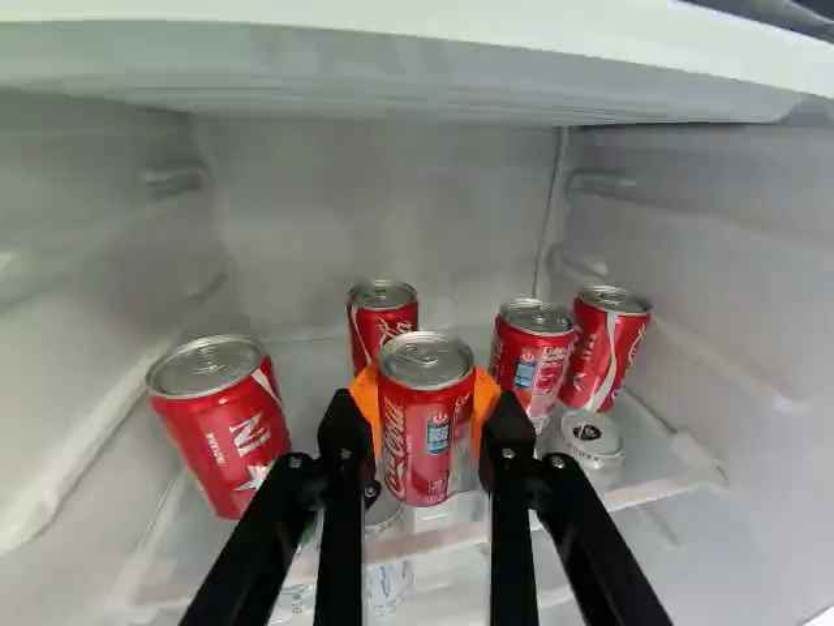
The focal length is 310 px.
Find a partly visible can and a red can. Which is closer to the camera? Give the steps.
Partly visible can: pixel (534, 335), depth ≈ 20.8 cm
Red can: pixel (215, 398), depth ≈ 15.1 cm
Comparison: 15.1 < 20.8
Closer to the camera: red can
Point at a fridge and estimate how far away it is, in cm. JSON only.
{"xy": [215, 163], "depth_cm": 29.4}
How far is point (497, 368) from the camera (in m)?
0.235
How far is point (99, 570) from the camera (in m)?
0.148
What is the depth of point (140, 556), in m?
0.172
